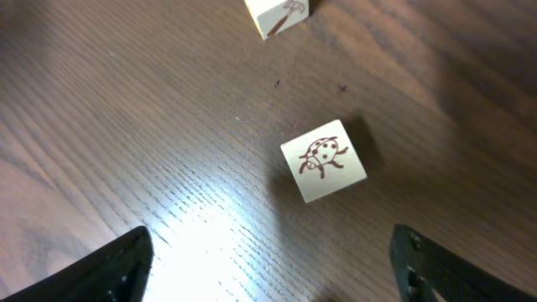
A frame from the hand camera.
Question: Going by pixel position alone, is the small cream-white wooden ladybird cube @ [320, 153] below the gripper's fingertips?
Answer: no

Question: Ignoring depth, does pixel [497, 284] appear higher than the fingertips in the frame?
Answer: no

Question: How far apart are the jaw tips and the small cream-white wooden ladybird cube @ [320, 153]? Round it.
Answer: around 5 cm

